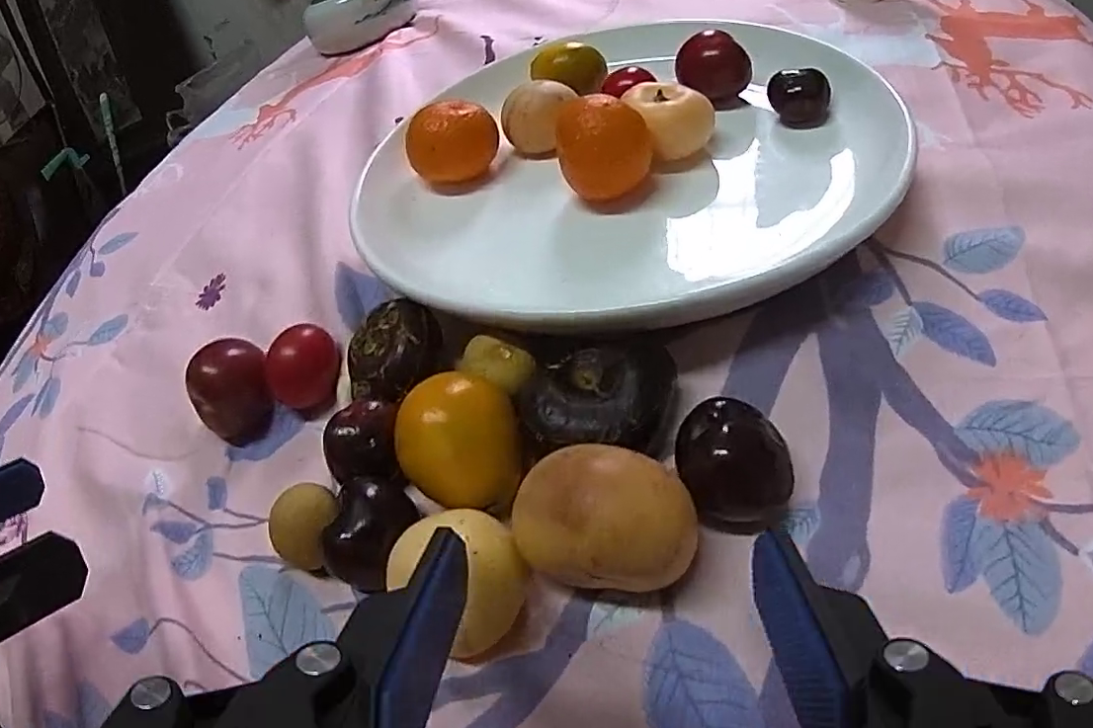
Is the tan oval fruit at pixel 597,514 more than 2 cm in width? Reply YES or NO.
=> YES
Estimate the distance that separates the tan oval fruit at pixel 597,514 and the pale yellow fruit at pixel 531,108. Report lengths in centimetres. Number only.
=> 21.8
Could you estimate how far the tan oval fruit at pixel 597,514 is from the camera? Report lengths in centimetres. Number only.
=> 13.2
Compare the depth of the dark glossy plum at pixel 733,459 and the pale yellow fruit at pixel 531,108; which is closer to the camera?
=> dark glossy plum
